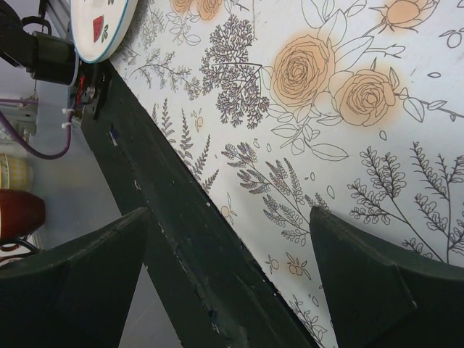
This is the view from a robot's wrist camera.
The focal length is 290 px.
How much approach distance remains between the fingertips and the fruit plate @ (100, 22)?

29.0 cm.

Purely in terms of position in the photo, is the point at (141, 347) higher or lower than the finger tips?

The point at (141, 347) is lower in the photo.

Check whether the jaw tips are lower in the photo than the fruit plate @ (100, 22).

Yes.

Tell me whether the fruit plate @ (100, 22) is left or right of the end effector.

Left, no doubt.

